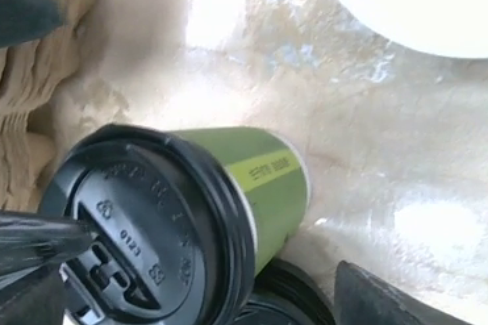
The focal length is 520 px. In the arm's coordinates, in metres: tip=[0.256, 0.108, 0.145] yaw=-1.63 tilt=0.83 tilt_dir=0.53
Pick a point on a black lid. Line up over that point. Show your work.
Black lid: at (162, 279)
Going straight down, the gripper lands at: (237, 252)
Gap right in the picture ≈ -0.025 m
Gap up in the picture ≈ -0.012 m
Picture right, in the arm's axes = (cos(yaw), sin(yaw)) = (cos(-1.63), sin(-1.63)) = (-0.059, -0.998)
Picture up, in the arm's axes = (-sin(yaw), cos(yaw)) = (0.998, -0.059)
Move = gap right × picture right + gap up × picture up = -0.025 × (-0.059, -0.998) + (-0.012) × (0.998, -0.059) = (-0.011, 0.026) m
Goal = tip + move = (0.256, 0.108) + (-0.011, 0.026) = (0.245, 0.134) m
Length of the move = √((-0.011)² + 0.026²) = 0.028 m
Lined up before the move (within 0.02 m)? 0.028 ≥ 0.02, so no
